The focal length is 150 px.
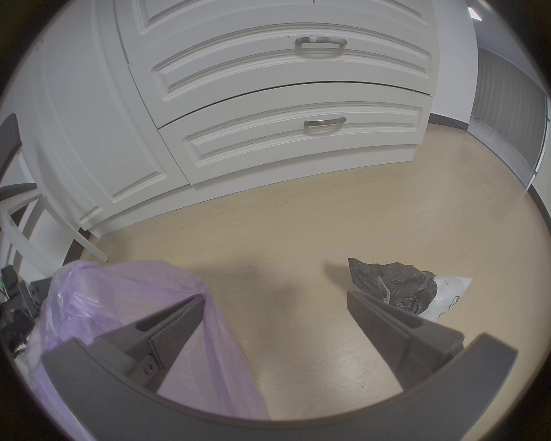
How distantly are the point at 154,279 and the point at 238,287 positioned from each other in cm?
24.5

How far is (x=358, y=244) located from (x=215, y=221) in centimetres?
36.7

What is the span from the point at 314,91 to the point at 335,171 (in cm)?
25.1

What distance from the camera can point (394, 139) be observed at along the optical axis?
355 millimetres

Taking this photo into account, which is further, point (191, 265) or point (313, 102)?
point (191, 265)

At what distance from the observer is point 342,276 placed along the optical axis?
0.253m

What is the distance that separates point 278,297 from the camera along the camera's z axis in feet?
0.828

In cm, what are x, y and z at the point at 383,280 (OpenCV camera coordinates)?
(13.3, 7.4, 15.2)

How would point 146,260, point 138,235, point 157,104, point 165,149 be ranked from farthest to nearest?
point 138,235 > point 146,260 > point 165,149 > point 157,104

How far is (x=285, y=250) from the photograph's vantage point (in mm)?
310

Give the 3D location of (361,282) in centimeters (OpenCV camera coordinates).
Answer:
(11.0, 7.9, 16.5)

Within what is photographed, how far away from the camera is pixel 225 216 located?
0.407m

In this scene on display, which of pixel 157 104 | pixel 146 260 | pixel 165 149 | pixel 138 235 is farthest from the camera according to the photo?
pixel 138 235

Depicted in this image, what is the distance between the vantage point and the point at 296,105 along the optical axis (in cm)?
28.4

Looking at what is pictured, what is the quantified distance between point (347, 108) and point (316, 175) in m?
0.214

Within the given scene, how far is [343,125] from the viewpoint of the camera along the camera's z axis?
32.8 cm

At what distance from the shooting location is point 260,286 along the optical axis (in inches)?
10.65

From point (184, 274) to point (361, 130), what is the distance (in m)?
0.592

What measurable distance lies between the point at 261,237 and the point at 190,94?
359mm

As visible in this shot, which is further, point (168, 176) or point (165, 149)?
point (168, 176)

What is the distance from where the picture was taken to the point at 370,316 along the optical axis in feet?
0.213

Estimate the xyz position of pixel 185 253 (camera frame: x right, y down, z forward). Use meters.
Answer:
(-0.235, 0.086, 0.348)

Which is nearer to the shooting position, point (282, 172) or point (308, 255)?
point (308, 255)
